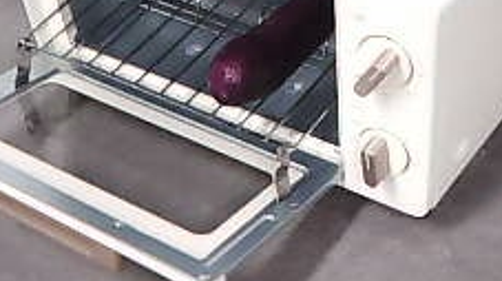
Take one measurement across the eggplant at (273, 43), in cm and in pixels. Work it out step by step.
Physical span: about 3.8 cm
Opposite edges: (259, 24), (294, 70)
Span in pixels = sqrt((294 - 259)^2 + (70 - 24)^2) = 58 px
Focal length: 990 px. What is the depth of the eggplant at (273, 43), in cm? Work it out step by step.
Distance = focal length * physical span / span in pixels = 990 * 3.8 / 58 = 64.9 cm
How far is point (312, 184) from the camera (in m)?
0.68
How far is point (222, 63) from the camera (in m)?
0.64
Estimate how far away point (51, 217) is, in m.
0.74
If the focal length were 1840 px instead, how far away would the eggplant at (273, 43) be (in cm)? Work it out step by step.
Distance = focal length * physical span / span in pixels = 1840 * 3.8 / 58 = 120.6 cm
